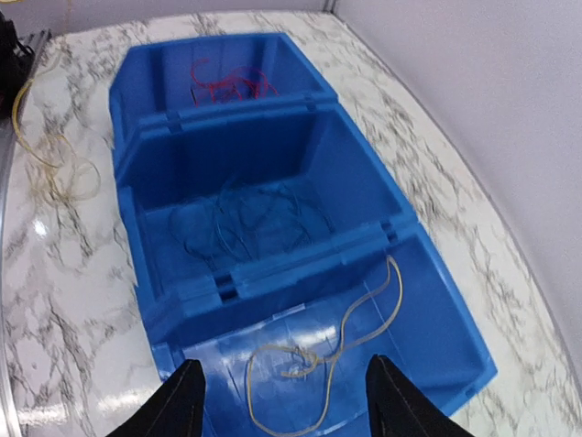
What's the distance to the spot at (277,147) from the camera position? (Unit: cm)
33.1 centimetres
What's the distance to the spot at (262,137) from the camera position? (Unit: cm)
30.7 centimetres
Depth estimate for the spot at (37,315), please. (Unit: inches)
9.4 inches
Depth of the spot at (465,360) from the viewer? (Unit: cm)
22.1 centimetres
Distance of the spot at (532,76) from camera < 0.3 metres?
No
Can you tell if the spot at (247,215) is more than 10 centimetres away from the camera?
Yes
